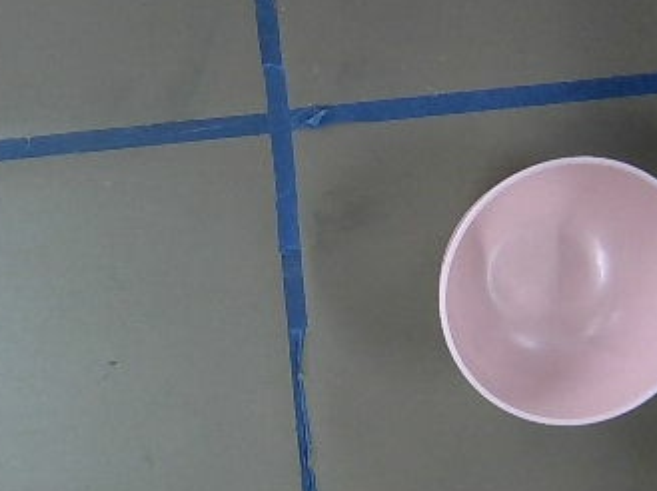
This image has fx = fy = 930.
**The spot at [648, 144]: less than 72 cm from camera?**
Yes.

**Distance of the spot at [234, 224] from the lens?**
44.2 cm.

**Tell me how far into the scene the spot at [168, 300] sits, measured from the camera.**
44.4 cm.

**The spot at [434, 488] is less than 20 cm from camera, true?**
No.

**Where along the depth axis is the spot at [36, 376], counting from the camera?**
44.4 cm.

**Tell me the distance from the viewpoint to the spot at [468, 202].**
45.2 cm.

